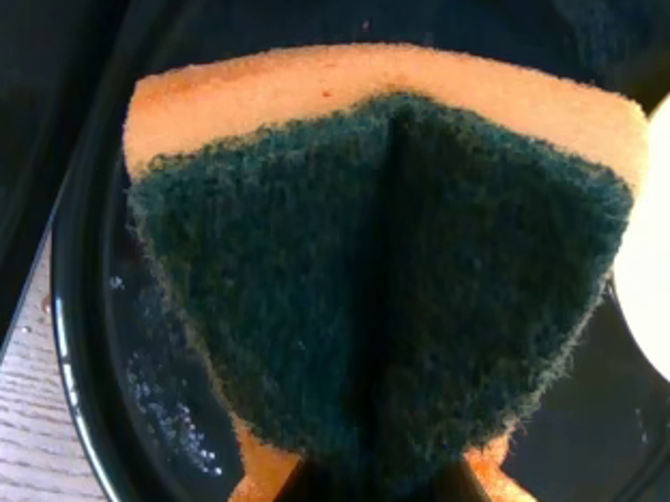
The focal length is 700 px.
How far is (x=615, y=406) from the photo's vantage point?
355 mm

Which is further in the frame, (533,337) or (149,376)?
(149,376)

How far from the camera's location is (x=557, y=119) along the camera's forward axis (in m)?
0.069

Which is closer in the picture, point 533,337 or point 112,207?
point 533,337

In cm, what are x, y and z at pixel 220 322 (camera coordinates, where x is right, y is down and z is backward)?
(-1.1, 0.7, -7.1)

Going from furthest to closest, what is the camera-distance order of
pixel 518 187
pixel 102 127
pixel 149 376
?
pixel 149 376 > pixel 102 127 > pixel 518 187

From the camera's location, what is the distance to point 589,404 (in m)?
0.348

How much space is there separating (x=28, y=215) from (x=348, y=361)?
0.188m

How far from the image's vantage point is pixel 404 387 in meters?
0.074

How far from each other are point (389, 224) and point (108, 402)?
0.203m

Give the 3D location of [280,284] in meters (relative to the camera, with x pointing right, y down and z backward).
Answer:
(-0.005, 0.003, -0.070)

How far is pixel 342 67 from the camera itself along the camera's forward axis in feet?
0.234

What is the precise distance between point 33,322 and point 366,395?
196mm

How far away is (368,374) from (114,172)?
0.181 m

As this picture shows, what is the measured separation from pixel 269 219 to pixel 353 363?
0.062 feet

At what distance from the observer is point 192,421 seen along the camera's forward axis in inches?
10.54

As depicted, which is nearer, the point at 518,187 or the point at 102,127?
the point at 518,187

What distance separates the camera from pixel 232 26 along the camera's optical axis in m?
0.248

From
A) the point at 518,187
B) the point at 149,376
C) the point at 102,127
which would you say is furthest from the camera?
the point at 149,376

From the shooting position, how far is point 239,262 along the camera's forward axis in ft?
0.225

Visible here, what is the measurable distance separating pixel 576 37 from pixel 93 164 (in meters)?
0.215

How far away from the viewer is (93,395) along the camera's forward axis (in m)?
0.244

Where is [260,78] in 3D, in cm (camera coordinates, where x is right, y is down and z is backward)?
(-0.8, -1.8, -7.1)
